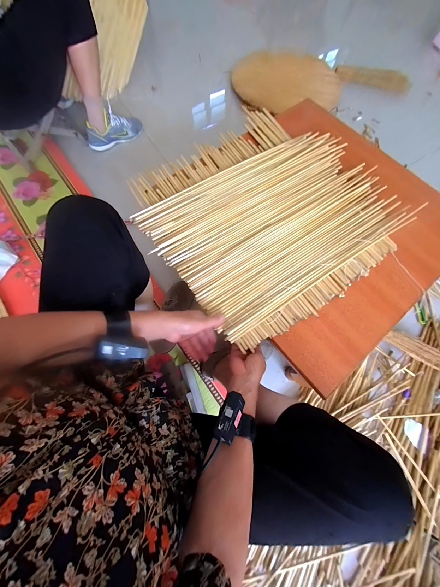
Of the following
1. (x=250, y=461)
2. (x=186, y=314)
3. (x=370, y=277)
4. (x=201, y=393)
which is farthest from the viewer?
(x=201, y=393)

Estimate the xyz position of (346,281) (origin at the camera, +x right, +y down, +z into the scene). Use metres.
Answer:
(0.311, -0.031, 0.538)

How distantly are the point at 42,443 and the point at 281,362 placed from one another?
2.130 feet

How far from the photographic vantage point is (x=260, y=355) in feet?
1.569

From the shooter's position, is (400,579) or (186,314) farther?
(400,579)

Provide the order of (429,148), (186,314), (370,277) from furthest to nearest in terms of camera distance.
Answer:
(429,148) > (370,277) > (186,314)

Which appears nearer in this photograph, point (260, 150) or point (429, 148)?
point (260, 150)

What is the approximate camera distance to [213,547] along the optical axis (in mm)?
253

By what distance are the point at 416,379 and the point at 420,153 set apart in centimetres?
103.5

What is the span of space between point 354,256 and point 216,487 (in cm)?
56.2

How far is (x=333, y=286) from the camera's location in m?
0.529

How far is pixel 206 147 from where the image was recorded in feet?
2.271

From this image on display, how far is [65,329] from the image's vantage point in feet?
1.024

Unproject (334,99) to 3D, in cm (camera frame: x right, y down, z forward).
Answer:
(58.7, -99.8, 111.9)

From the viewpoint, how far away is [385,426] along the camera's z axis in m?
0.642

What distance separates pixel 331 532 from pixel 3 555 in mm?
364

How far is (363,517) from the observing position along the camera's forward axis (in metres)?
0.287

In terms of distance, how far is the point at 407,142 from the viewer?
1.047 meters

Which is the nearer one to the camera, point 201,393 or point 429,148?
point 201,393

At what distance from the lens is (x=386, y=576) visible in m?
0.562

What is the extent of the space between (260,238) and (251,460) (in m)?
0.464

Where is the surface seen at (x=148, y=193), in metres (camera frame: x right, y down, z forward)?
(-0.201, -0.279, 0.611)

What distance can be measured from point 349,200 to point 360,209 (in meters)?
0.039
